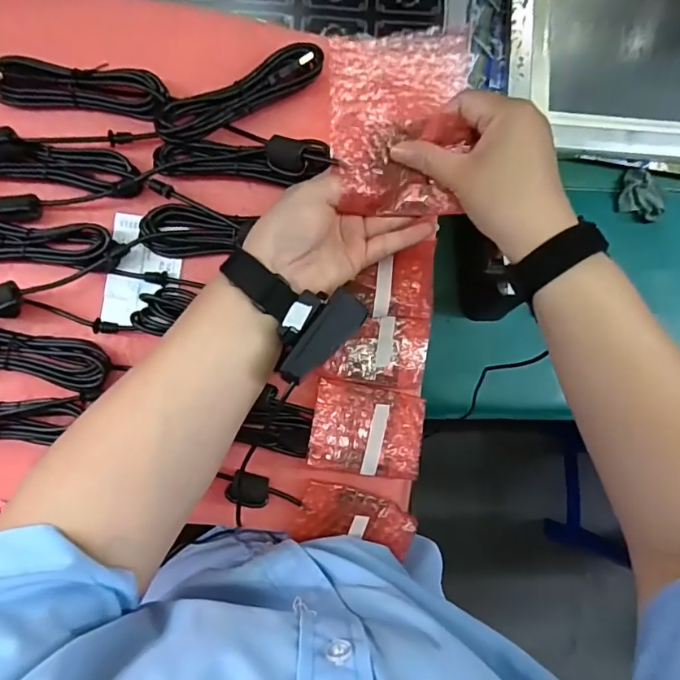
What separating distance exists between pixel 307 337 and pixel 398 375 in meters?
0.12

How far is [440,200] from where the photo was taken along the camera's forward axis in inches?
14.03

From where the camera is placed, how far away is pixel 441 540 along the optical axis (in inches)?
49.59

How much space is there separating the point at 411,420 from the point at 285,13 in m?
0.54

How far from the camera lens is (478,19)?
641 millimetres

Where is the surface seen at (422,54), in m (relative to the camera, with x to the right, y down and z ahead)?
(0.061, -0.212, 0.365)

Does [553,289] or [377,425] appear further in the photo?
[377,425]

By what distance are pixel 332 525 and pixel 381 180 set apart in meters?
0.28

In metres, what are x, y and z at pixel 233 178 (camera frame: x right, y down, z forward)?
(-0.091, -0.138, 0.423)

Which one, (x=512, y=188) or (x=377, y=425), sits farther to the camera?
(x=377, y=425)

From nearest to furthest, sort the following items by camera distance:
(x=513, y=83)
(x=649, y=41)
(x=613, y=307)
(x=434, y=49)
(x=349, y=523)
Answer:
(x=613, y=307), (x=434, y=49), (x=349, y=523), (x=513, y=83), (x=649, y=41)

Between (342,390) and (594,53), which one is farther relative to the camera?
(594,53)

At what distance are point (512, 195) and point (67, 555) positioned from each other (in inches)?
12.72

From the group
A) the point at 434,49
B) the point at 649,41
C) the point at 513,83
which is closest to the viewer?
the point at 434,49

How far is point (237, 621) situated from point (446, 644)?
0.322ft

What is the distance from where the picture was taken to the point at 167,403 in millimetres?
298

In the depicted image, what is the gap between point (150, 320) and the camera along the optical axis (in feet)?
1.32

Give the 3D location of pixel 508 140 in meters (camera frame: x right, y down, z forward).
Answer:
(0.105, -0.124, 0.306)

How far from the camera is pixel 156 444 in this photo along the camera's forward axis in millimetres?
289

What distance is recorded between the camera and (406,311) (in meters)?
0.41

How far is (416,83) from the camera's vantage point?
14.59 inches

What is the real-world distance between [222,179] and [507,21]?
0.46 metres

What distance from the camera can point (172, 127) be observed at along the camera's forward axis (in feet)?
1.29
